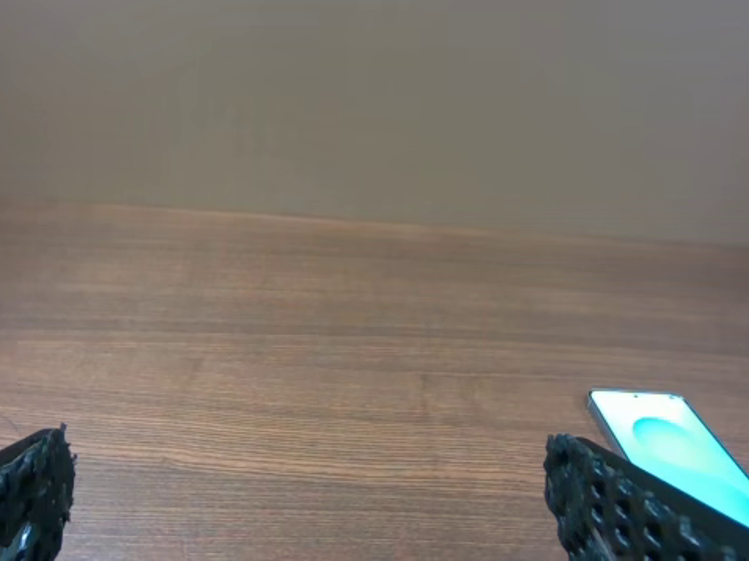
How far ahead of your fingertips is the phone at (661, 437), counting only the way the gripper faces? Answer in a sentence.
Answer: The gripper's remaining advance to be level with the phone at (661, 437) is 181 mm.
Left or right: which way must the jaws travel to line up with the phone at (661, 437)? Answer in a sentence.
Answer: With respect to the fingers, the phone at (661, 437) is located on the right.
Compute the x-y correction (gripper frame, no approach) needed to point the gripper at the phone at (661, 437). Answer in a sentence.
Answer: The sideways and vertical offset from the gripper's axis to the phone at (661, 437) is 225 mm to the right and 167 mm down.
